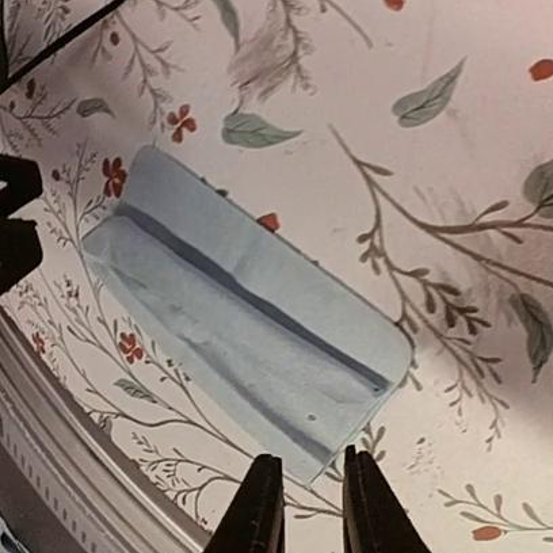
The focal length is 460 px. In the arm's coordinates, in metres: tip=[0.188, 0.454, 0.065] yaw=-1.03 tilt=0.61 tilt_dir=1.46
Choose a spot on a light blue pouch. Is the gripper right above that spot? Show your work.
Light blue pouch: at (286, 349)
Going straight down, the gripper lands at: (392, 386)
Gap right in the picture ≈ -0.038 m
Gap up in the picture ≈ 0.008 m
Picture right, in the arm's axes = (cos(yaw), sin(yaw)) = (cos(-1.03), sin(-1.03)) = (0.515, -0.857)
Picture up, in the arm's axes = (-sin(yaw), cos(yaw)) = (0.857, 0.515)
Move = gap right * picture right + gap up * picture up = -0.038 * (0.515, -0.857) + 0.008 * (0.857, 0.515) = (-0.013, 0.037) m
Goal = tip + move = (0.188, 0.454) + (-0.013, 0.037) = (0.175, 0.491) m
Distance to move = sqrt((-0.013)^2 + 0.037^2) = 0.039 m
Lined up (within 0.02 m)? 0.039 >= 0.02, so no
